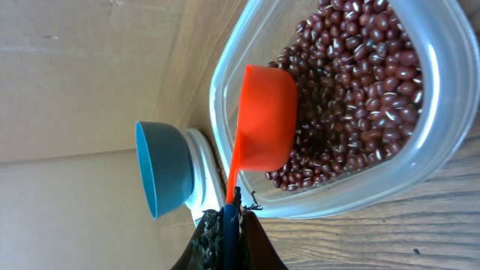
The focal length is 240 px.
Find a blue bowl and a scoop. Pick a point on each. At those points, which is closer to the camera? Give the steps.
Blue bowl: pixel (162, 147), depth ~ 35.7 cm
Scoop: pixel (267, 106), depth ~ 11.9 cm
Compare the depths: 11.9 < 35.7
Answer: scoop
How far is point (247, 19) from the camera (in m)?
0.143
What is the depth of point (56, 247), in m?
0.933
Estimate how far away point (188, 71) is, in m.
0.472
